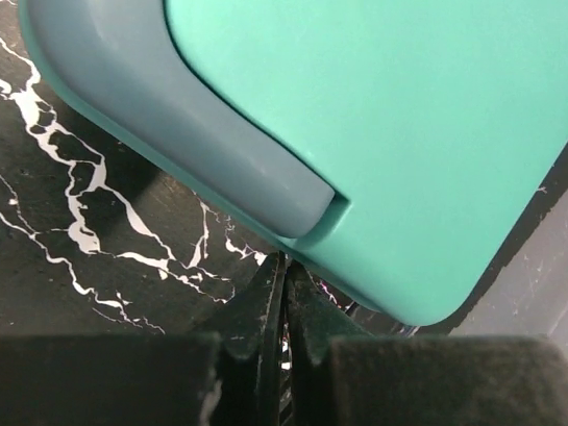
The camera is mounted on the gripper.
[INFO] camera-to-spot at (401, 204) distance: 11 cm
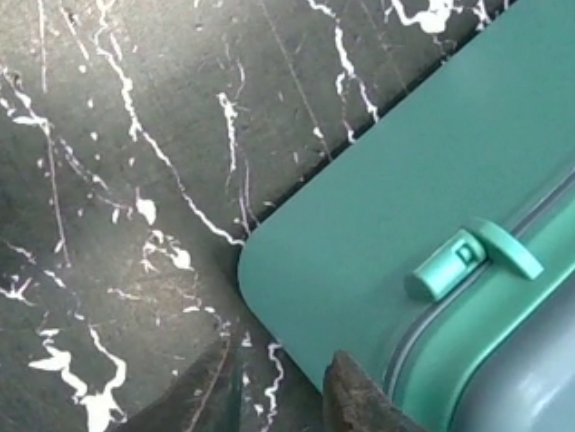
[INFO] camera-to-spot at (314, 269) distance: 20 cm
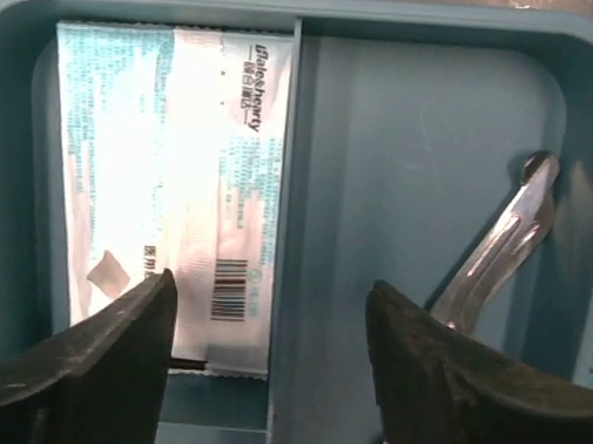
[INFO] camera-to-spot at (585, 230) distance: 13 cm
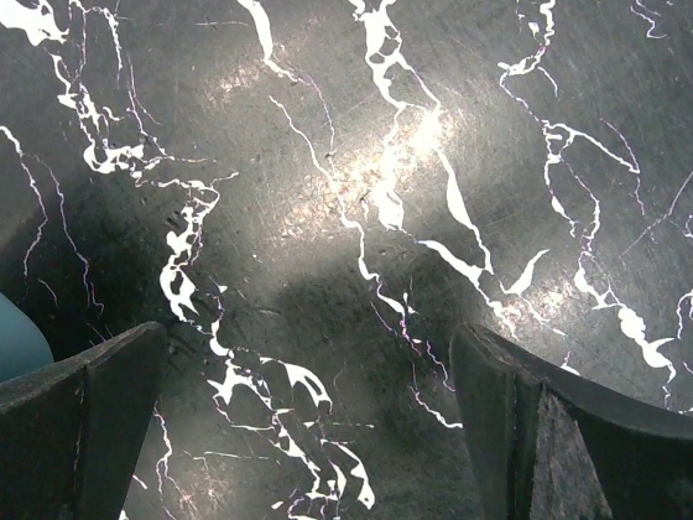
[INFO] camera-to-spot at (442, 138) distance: 20 cm
